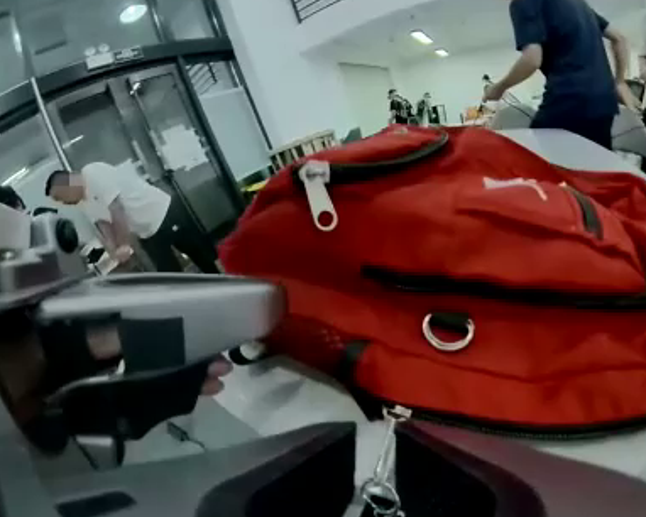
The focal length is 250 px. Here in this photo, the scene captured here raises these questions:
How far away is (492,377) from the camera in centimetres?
11.4

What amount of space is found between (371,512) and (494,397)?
0.098 m

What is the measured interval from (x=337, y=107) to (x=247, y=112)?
5.493ft

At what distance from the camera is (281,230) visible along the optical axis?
0.572 feet

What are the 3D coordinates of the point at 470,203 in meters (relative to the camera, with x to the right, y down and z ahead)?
(0.092, -0.038, 0.146)

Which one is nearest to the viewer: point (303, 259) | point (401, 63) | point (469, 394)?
point (469, 394)

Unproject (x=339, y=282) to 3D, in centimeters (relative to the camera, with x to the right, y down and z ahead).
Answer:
(1.1, 1.7, 17.5)

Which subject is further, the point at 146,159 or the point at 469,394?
the point at 146,159

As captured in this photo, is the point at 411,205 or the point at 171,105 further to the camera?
the point at 171,105

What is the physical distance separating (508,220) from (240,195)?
11.645 feet

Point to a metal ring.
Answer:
(447, 330)

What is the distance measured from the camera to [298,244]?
171mm

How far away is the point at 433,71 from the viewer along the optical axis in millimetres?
4213

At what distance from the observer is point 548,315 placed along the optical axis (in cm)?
12.0

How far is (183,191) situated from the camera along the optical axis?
2882mm

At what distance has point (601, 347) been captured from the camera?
0.089 m

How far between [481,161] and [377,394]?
240 millimetres

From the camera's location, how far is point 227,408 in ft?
0.640
